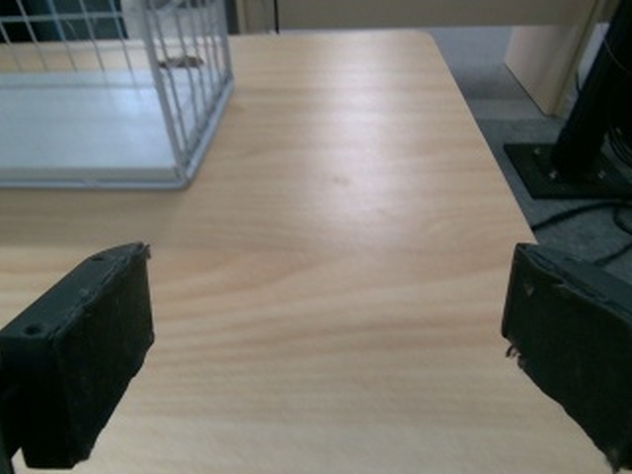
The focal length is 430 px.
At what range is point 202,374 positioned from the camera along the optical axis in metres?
0.164

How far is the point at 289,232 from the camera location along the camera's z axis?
223mm

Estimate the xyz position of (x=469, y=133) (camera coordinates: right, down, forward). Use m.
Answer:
(0.101, -0.069, 0.291)

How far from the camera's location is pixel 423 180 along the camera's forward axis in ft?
0.833

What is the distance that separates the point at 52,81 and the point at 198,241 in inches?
9.48

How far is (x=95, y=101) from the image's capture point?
314mm

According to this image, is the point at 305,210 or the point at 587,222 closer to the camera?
the point at 305,210

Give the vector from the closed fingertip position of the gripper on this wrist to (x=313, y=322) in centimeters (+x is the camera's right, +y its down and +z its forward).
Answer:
(-0.4, 3.0, 6.8)

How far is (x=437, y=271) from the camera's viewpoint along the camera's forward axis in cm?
20.0

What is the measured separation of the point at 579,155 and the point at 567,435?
1396mm

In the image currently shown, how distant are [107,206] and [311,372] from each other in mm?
161

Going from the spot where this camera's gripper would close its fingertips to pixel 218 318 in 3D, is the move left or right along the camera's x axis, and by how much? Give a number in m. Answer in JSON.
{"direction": "left", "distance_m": 0.045}

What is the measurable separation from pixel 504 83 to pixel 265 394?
2.086 metres

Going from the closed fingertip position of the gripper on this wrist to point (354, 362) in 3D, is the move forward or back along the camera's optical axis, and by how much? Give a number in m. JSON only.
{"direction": "forward", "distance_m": 0.054}

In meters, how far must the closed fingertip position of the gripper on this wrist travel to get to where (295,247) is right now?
0.103

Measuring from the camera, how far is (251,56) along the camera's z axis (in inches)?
16.38

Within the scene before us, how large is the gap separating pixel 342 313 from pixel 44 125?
0.251m

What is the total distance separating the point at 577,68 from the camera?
1.623 m

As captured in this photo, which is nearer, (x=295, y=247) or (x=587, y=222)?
(x=295, y=247)

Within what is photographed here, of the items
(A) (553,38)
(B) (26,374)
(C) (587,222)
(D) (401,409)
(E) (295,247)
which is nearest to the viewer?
(B) (26,374)

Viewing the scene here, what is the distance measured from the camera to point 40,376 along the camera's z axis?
60 mm

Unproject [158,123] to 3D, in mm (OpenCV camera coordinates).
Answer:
(-108, -78, 289)

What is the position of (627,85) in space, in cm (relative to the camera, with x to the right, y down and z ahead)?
(81.2, -39.6, 116.4)

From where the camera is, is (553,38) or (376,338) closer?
(376,338)

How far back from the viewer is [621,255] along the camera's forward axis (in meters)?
1.089

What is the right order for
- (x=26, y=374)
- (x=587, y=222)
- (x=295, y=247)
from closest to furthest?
(x=26, y=374)
(x=295, y=247)
(x=587, y=222)

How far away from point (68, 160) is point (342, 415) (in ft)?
0.723
